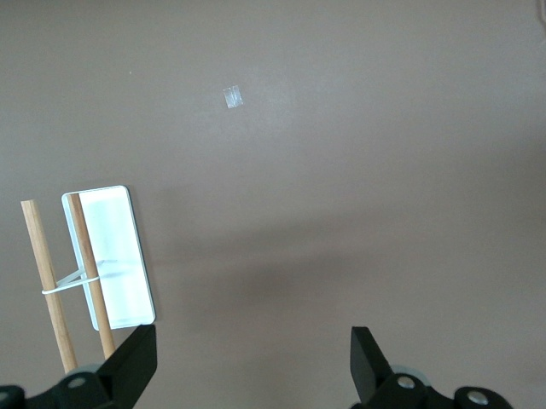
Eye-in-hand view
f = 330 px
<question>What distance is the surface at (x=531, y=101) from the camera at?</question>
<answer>Close to 20.2 inches.</answer>
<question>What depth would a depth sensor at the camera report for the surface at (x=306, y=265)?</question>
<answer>21.5 inches.</answer>
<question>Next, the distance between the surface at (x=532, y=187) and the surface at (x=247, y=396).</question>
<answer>Looks like 23.5 inches.</answer>
